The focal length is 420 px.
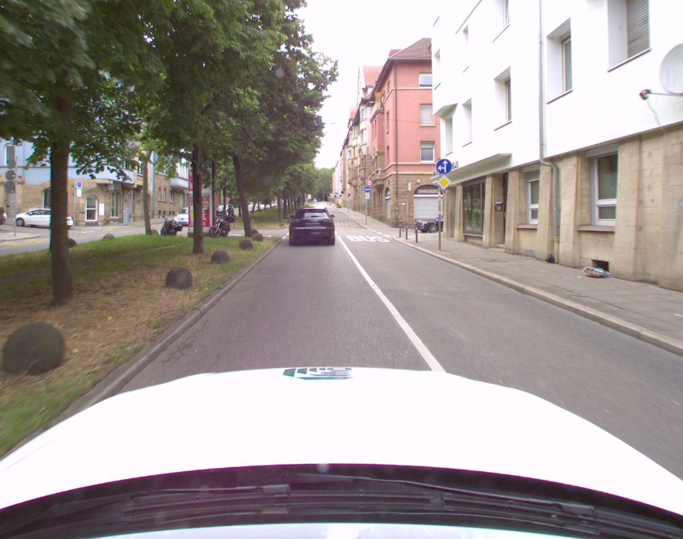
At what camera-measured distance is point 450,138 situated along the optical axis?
815 inches

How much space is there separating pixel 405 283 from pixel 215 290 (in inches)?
150

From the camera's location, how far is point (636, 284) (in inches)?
342

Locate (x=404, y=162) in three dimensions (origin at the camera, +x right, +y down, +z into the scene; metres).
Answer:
(5.37, -9.18, 36.06)

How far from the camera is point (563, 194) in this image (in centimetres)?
1142

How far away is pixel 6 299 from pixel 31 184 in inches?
1371

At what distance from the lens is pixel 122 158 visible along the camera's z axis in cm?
1433

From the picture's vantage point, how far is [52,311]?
5.48m

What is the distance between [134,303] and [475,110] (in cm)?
1511

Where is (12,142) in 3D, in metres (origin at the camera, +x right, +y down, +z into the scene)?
(-27.34, -10.24, 32.03)

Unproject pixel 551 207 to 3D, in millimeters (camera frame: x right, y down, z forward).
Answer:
(5807, -1743, 12106)

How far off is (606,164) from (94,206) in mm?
40735

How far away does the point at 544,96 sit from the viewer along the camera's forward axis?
462 inches

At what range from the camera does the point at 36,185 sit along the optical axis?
32662mm

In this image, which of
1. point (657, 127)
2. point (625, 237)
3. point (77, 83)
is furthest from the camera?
point (625, 237)

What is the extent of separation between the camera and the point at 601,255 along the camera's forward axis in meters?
10.3

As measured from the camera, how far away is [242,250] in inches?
577

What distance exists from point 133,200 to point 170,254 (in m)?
33.3

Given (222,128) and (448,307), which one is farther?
(222,128)

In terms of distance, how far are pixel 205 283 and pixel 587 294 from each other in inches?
269

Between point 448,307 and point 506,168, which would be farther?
point 506,168

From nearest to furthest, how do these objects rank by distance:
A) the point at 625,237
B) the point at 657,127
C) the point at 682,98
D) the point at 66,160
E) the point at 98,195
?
the point at 66,160, the point at 682,98, the point at 657,127, the point at 625,237, the point at 98,195

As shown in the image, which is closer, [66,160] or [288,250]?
[66,160]
